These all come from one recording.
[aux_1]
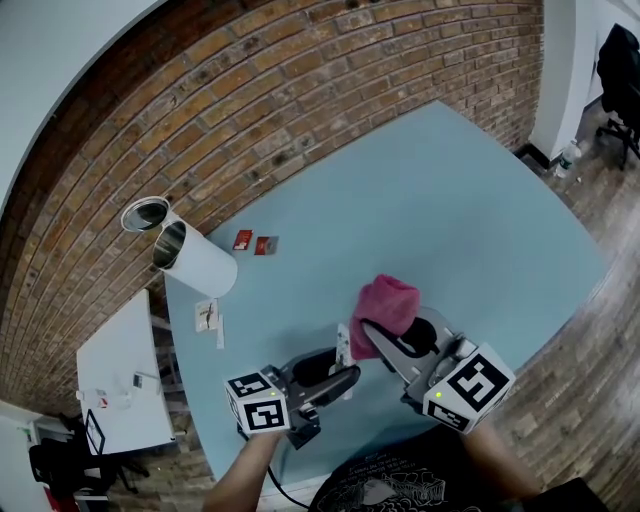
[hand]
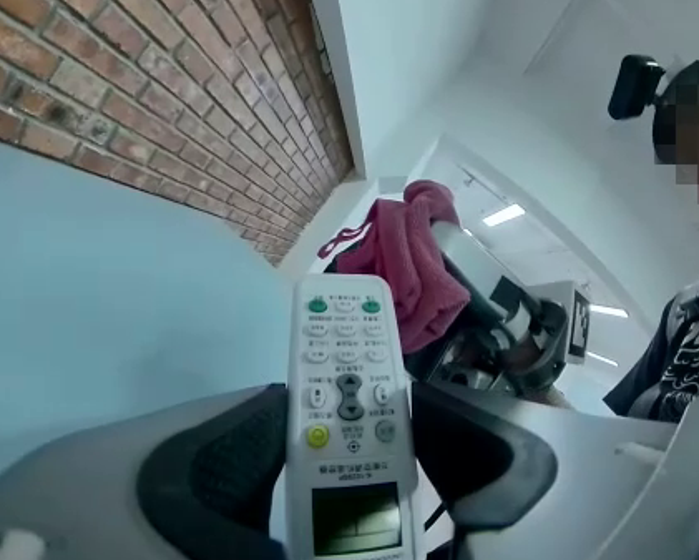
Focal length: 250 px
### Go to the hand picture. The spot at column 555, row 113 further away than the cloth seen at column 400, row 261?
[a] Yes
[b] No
[a]

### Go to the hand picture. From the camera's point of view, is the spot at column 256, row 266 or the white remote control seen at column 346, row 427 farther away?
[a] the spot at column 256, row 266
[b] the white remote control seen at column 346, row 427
[a]

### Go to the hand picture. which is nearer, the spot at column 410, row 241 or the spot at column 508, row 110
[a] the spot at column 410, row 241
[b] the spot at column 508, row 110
[a]

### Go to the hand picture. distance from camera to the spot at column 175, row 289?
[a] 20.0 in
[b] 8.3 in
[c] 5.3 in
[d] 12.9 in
[d]

